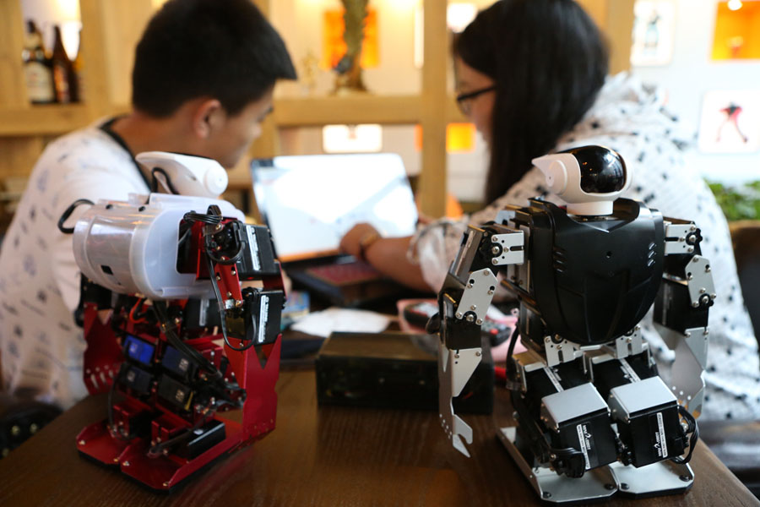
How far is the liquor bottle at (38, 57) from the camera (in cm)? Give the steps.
Endpoints: (31, 19), (41, 104)
Physical size: about 31.1 cm
Size in pixels = sqrt((41 - 31)^2 + (104 - 19)^2) = 86 px
Focal length: about 500 px
Depth = focal length * physical size / size in pixels = 500 * 31.1 / 86 = 180.8 cm
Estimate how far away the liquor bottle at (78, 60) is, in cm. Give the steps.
Endpoints: (77, 32), (79, 101)
Physical size: about 26.4 cm
Size in pixels = sqrt((79 - 77)^2 + (101 - 32)^2) = 69 px
Depth = focal length * physical size / size in pixels = 500 * 26.4 / 69 = 191.3 cm
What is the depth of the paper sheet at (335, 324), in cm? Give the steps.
Endpoints: (290, 327), (391, 317)
Physical size: about 20.8 cm
Size in pixels = sqrt((391 - 290)^2 + (327 - 317)^2) = 101 px
Depth = focal length * physical size / size in pixels = 500 * 20.8 / 101 = 103.0 cm
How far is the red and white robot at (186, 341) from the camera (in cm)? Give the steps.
Endpoints: (143, 152), (169, 489)
Physical size: about 39.6 cm
Size in pixels = sqrt((169 - 143)^2 + (489 - 152)^2) = 338 px
Depth = focal length * physical size / size in pixels = 500 * 39.6 / 338 = 58.6 cm
